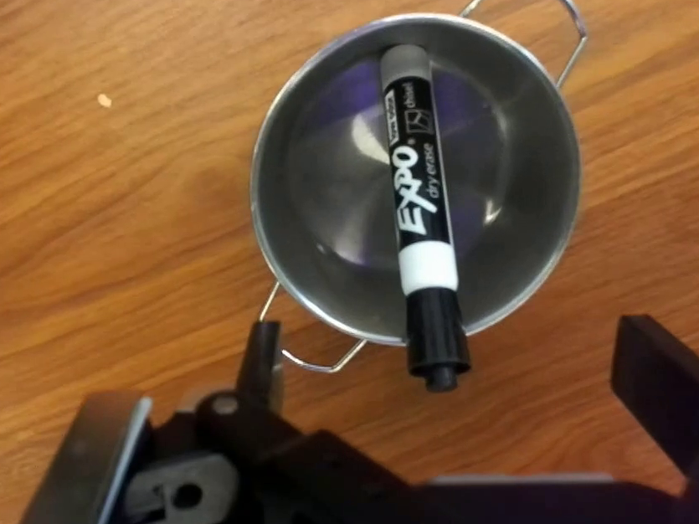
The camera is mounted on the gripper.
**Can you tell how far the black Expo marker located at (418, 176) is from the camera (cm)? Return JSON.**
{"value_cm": 17.5}

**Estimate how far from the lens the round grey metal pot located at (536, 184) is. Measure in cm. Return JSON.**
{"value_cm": 20.6}

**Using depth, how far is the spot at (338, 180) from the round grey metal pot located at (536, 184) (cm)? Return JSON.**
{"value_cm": 7.9}

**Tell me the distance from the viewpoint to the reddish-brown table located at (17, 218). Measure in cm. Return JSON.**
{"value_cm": 25.7}

